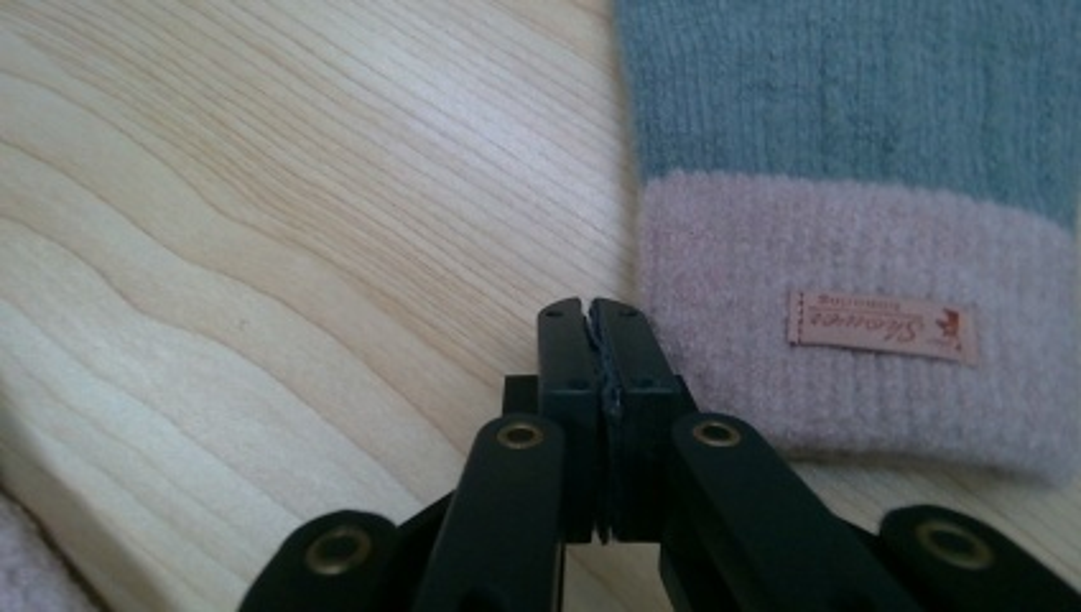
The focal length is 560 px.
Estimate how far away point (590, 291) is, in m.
0.119
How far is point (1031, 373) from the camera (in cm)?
10.6
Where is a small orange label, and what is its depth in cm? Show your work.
Location: (880, 325)
Opposite edges: (880, 350), (886, 297)
Size in the image = sqrt((886 - 880)**2 + (350 - 297)**2) = 53 px
Physical size ~ 1.1 cm
Distance = focal length * physical size / size in the image = 560 * 1.1 / 53 = 11.6 cm
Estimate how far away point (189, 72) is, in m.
0.134
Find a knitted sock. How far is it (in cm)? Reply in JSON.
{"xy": [857, 126], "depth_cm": 12.3}
